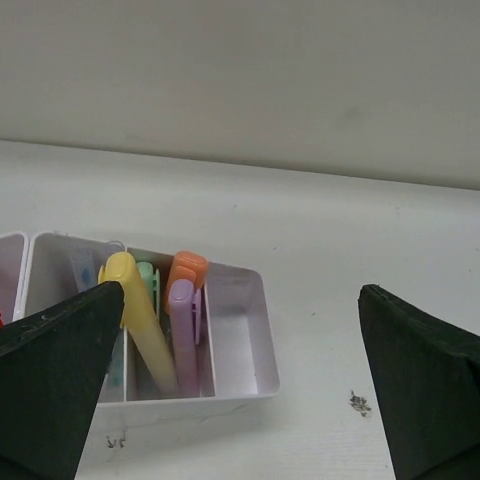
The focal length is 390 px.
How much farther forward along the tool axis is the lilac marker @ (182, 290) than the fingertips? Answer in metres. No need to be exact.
Approximately 0.05 m
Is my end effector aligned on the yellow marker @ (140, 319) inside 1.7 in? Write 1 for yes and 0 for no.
0
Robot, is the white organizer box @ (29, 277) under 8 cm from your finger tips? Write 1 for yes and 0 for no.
0
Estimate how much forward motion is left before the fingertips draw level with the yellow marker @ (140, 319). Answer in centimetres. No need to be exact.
Approximately 2 cm
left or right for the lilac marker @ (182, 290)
Left
